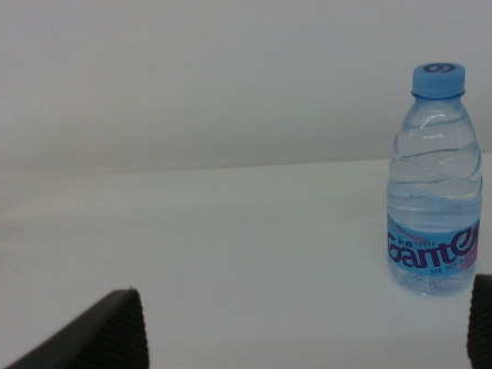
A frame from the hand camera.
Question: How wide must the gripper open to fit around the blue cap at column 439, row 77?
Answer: roughly 30 mm

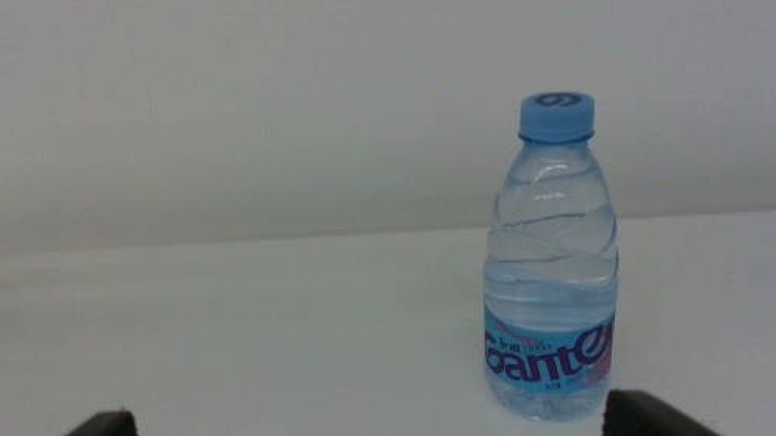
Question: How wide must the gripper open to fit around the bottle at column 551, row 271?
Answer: roughly 59 mm

